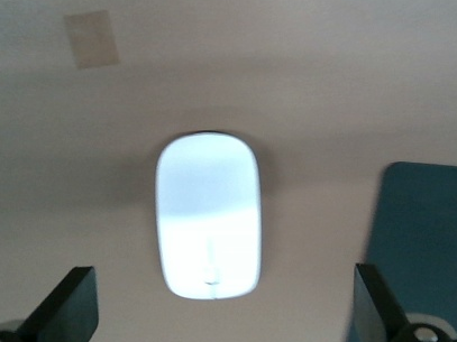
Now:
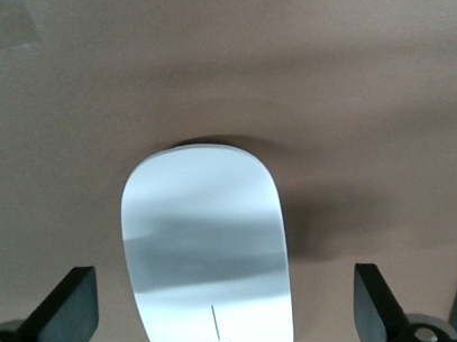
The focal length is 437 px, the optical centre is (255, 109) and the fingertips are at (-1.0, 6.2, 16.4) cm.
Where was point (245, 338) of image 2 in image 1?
[230, 261]
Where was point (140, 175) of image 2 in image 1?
[171, 150]
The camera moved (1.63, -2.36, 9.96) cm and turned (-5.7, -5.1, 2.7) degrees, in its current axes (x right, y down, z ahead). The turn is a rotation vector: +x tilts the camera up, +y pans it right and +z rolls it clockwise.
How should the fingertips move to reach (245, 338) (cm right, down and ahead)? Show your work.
Same point in image 1: (230, 261)
Lens distortion: small
With the camera's turn undone = (230, 261) rotated by (5.7, 5.1, -2.7) degrees = (275, 214)
Parallax in y = 214 - 338 = -124 px
Pixels from centre = 214 - 109 = 105 px
Depth = (focal length · move down - pixels from centre · move ahead) / parallax = (437 · (-2.36) - 105 · 9.96) / (-124) = (-1031.32 - 1045.8) / (-124) = -2077.12 / (-124) = 16.8 cm
Right of the camera = (x - centre x) · depth / focal length = (245 - 255) · 16.8 / 437 = -0.4 cm
Down from the camera = (y - centre y) · depth / focal length = (338 - 109) · 16.8 / 437 = 8.8 cm
From the fingertips = (right, down, depth) - fingertips = (-0.4, 8.8, 16.8) - (-1.0, 6.2, 16.4) = (0.6, 2.6, 0.4) cm
Is that point where the fingertips would close? no
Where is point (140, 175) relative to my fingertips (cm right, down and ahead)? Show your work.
Same point in image 1: (171, 150)
Lens distortion: small
With the camera's turn undone = (171, 150) rotated by (5.7, 5.1, -2.7) degrees = (212, 109)
Parallax in x = 212 - 140 = 72 px
Pixels from centre = 212 - 255 = -43 px
Depth = (focal length · move right - pixels from centre · move ahead) / parallax = (437 · 1.63 - (-43) · 9.96) / 72 = (712.31 - (-428.28)) / 72 = 1140.59 / 72 = 15.8 cm
Right of the camera = (x - centre x) · depth / focal length = (140 - 255) · 15.8 / 437 = -4.2 cm
Down from the camera = (y - centre y) · depth / focal length = (175 - 109) · 15.8 / 437 = 2.4 cm
From the fingertips = (right, down, depth) - fingertips = (-4.2, 2.4, 15.8) - (-1.0, 6.2, 16.4) = (-3.2, -3.8, -0.6) cm
Is that point where the fingertips would close? no
